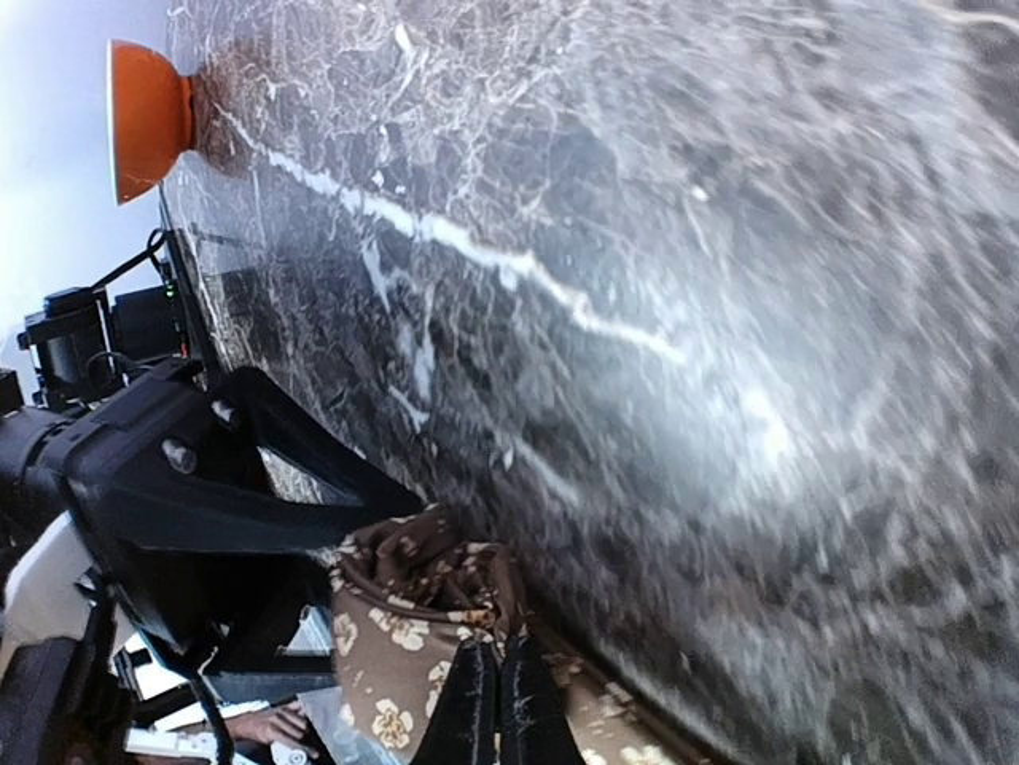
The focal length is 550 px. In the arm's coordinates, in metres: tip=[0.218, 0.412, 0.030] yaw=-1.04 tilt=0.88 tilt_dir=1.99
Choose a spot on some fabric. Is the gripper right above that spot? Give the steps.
Fabric: pixel (419, 588)
Going straight down, the gripper lands at: (566, 615)
Offset right in the image ≈ -0.021 m
Offset up in the image ≈ 0.005 m
Image right, in the arm's axes = (cos(yaw), sin(yaw)) = (cos(-1.04), sin(-1.04)) = (0.506, -0.862)
Image up, in the arm's axes = (-sin(yaw), cos(yaw)) = (0.862, 0.506)
Move = offset right × image right + offset up × image up = -0.021 × (0.506, -0.862) + 0.005 × (0.862, 0.506) = (-0.006, 0.021) m
New position = tip + move = (0.218, 0.412) + (-0.006, 0.021) = (0.212, 0.433) m
Length of the move = √((-0.006)² + 0.021²) = 0.022 m
Lined up (within 0.02 m)? 0.022 ≥ 0.02, so no
